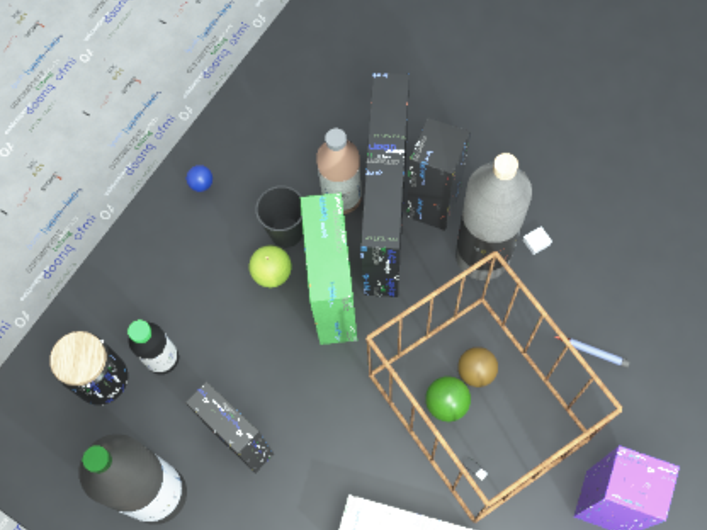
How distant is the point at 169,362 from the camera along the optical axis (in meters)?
1.411

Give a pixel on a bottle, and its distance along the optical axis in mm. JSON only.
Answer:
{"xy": [340, 169], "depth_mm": 1392}

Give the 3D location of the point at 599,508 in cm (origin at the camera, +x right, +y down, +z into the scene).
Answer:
(32.1, 31.8, 122.1)

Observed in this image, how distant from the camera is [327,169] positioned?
4.584 feet

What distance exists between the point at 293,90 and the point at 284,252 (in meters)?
0.319

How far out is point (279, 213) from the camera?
1.508 meters

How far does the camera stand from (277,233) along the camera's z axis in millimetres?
1433

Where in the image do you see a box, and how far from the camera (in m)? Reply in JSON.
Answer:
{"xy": [626, 491], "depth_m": 1.153}

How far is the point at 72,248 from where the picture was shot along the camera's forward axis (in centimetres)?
219.5

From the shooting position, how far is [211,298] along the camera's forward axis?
4.869ft

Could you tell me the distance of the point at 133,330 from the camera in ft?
4.319

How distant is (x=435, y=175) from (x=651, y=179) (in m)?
0.410

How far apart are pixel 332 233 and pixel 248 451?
31.6 cm

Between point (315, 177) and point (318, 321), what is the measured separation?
310mm

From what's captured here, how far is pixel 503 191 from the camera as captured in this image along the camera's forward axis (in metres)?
1.231

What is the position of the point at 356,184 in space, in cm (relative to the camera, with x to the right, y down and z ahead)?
(0.4, -12.5, 145.5)
